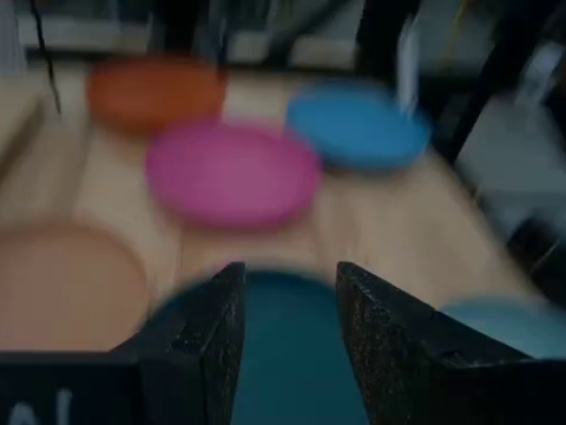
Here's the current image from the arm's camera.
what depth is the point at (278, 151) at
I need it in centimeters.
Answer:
46.6
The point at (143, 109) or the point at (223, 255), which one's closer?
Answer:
point at (223, 255)
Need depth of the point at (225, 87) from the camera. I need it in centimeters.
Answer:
54.9
